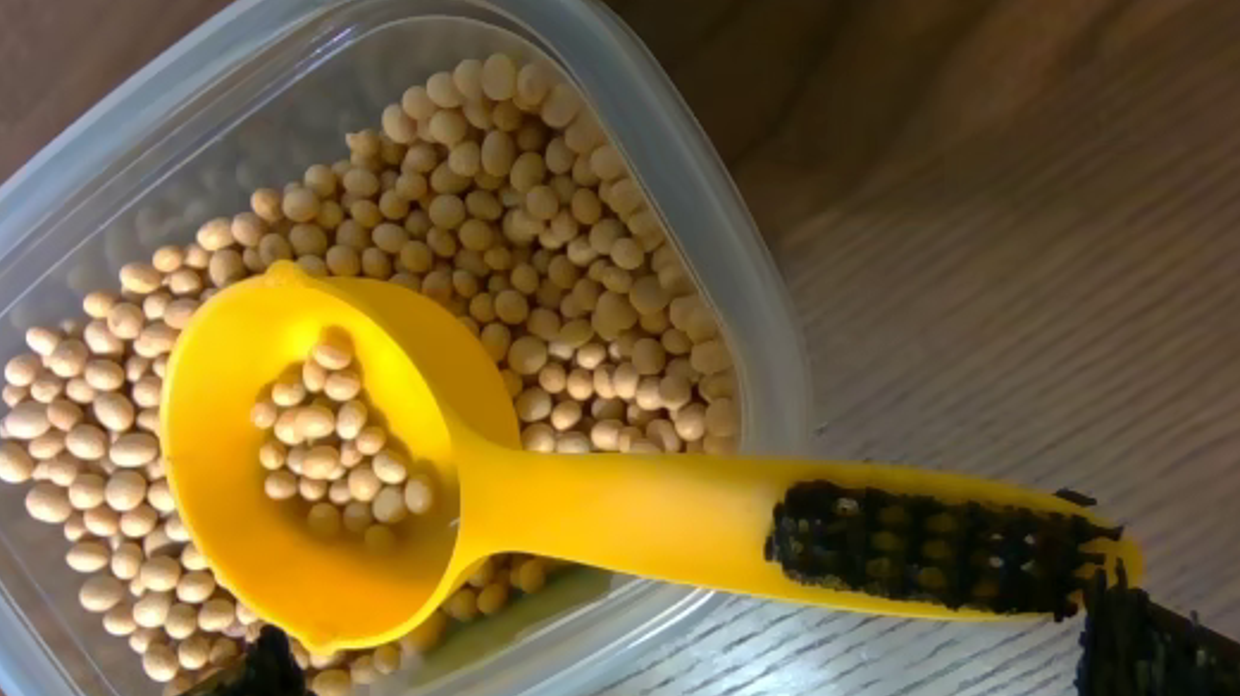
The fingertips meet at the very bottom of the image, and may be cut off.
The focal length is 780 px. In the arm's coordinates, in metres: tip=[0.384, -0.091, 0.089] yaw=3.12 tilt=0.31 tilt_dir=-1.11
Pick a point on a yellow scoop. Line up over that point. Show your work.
Yellow scoop: at (652, 516)
Spot straight below the gripper: (695, 596)
Error right in the image ≈ -0.006 m
Error up in the image ≈ 0.015 m
Image right, in the arm's axes = (cos(yaw), sin(yaw)) = (cos(3.12), sin(3.12)) = (-1.000, 0.022)
Image up, in the arm's axes = (-sin(yaw), cos(yaw)) = (-0.022, -1.000)
Move = error right × image right + error up × image up = -0.006 × (-1.000, 0.022) + 0.015 × (-0.022, -1.000) = (0.006, -0.015) m
New position = tip + move = (0.384, -0.091) + (0.006, -0.015) = (0.390, -0.106) m
Distance to move = √(0.006² + (-0.015)²) = 0.016 m
Already lined up (within 0.02 m)? 0.016 < 0.02, so yes
